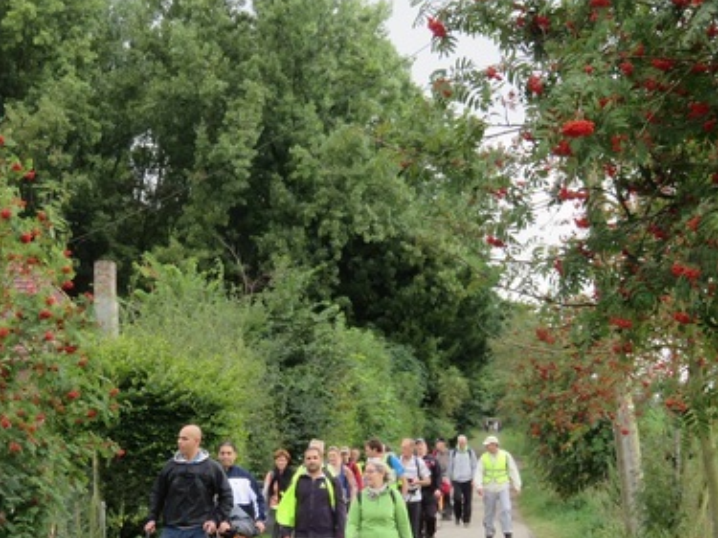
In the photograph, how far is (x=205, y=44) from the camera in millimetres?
40892

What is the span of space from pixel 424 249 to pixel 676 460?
22.8m

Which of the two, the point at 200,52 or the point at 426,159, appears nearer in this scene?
the point at 426,159

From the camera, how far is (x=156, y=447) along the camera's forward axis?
2293cm

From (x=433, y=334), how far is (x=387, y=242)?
5.44 m

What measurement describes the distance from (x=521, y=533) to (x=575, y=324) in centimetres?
2059

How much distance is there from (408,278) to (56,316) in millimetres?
30681

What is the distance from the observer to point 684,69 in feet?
22.6

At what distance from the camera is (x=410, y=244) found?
41.1 metres

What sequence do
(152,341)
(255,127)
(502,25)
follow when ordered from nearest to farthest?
(502,25) → (152,341) → (255,127)

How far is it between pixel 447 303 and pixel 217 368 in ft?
69.9

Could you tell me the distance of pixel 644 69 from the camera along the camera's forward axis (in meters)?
6.84

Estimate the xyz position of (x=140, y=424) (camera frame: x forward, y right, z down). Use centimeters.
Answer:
(2303, -349, 248)

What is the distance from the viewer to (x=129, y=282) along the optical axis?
41.6m

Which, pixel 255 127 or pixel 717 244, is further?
pixel 255 127

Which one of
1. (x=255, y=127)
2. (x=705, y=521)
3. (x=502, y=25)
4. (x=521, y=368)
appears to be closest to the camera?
(x=502, y=25)

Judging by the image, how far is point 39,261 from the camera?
44.7 feet

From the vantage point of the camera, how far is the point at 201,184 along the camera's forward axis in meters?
40.3

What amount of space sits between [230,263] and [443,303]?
741 centimetres

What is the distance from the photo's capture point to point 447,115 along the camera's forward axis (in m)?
7.64

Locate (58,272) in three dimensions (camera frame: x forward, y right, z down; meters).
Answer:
(13.63, -2.84, 0.03)

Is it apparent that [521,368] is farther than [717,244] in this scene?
Yes

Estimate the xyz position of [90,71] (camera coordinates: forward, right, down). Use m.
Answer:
(42.76, -7.89, -5.81)
